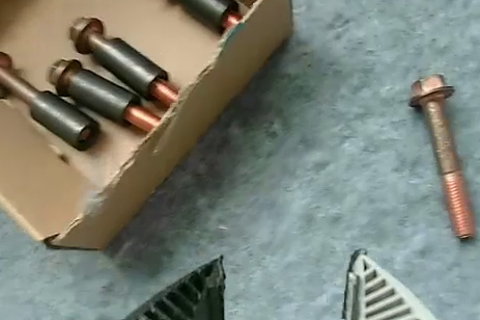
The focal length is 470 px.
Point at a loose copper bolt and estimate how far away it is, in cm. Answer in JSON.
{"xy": [444, 156], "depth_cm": 21.2}
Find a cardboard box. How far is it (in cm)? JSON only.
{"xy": [171, 139], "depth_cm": 21.1}
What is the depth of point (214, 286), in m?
0.117
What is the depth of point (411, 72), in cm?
22.9
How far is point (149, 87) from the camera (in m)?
0.233
